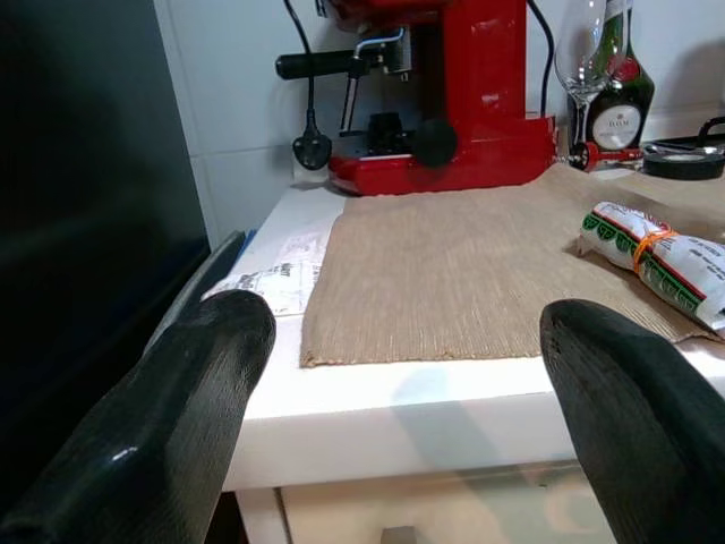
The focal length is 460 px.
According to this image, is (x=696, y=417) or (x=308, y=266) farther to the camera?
(x=308, y=266)

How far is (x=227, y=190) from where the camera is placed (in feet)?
2.256

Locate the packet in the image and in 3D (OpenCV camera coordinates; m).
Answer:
(662, 255), at (0.138, -0.007, 0.217)

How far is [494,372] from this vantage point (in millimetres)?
189

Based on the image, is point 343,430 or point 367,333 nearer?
point 343,430

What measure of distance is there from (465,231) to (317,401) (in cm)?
21.5

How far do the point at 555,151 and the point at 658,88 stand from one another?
0.928 feet

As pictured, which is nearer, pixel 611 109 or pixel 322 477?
pixel 322 477

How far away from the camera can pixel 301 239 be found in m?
0.376

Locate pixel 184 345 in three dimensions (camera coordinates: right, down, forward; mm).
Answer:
(-29, 12, 73)

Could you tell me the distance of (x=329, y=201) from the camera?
19.58 inches

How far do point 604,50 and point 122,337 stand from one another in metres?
0.619

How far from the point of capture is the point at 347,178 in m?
0.519

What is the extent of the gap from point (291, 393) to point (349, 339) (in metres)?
0.042

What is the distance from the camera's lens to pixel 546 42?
0.575 m

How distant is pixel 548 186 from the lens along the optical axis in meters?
0.470

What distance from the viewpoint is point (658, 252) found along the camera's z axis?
0.723ft

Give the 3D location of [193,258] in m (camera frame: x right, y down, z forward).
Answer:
(-0.227, -0.016, 0.600)
